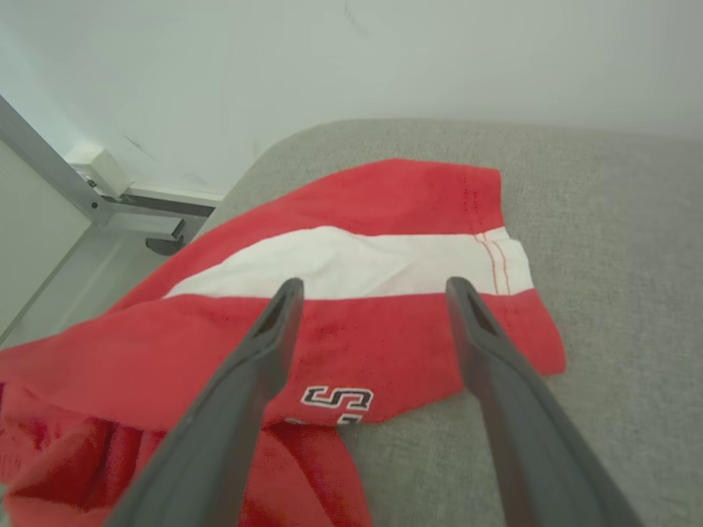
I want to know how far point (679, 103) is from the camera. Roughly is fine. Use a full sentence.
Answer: The distance from the camera to point (679, 103) comes out to 289 mm.
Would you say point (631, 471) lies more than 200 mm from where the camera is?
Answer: no
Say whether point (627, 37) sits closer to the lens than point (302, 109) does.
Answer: yes
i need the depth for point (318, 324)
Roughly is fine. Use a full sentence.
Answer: Looking through the camera, point (318, 324) is about 157 mm away.
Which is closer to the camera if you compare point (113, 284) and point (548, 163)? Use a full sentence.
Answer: Between point (548, 163) and point (113, 284), the nearer to the camera turns out to be point (548, 163).
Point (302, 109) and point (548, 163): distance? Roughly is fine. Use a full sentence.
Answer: The estimated distance from point (548, 163) to point (302, 109) is 299 mm.
